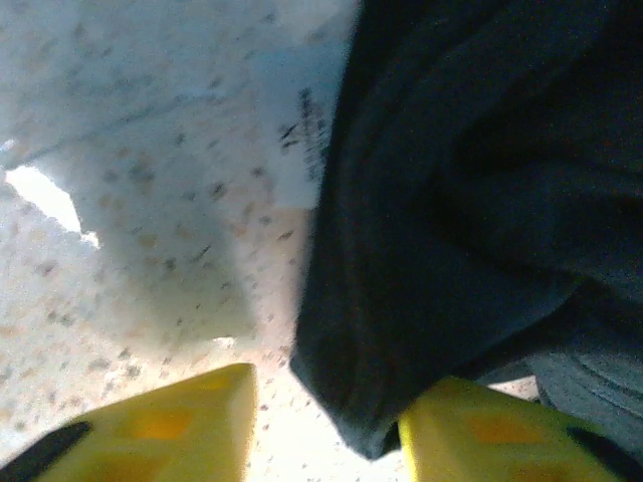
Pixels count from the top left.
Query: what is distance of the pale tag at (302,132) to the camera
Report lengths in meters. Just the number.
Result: 0.077
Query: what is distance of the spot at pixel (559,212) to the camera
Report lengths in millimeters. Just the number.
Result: 77
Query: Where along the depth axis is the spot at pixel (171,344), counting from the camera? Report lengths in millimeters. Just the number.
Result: 95
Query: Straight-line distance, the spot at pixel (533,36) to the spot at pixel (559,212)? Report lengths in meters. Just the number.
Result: 0.033
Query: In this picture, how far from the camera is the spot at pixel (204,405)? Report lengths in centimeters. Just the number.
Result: 7.0
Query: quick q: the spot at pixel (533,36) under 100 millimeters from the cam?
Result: yes
